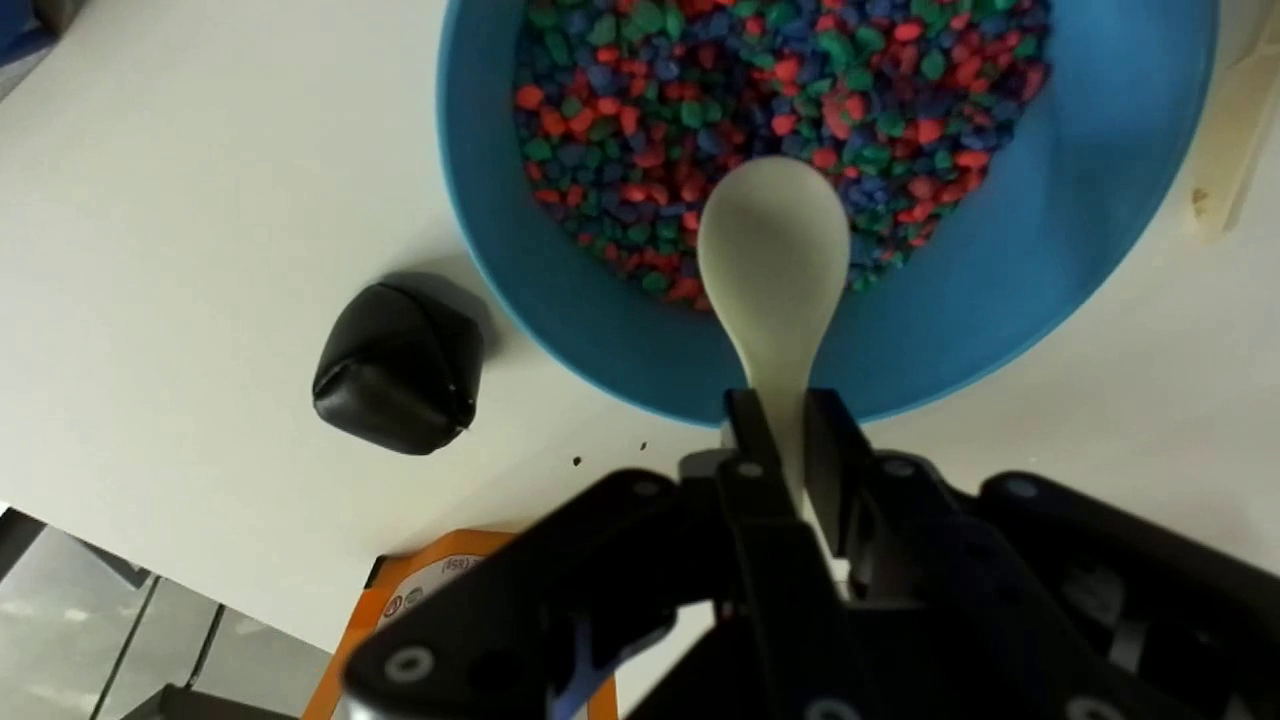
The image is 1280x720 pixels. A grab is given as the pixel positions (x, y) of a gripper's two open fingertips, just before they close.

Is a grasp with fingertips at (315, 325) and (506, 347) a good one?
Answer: Yes

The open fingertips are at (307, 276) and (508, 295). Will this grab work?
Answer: No

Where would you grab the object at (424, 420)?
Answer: [[305, 313], [510, 389]]

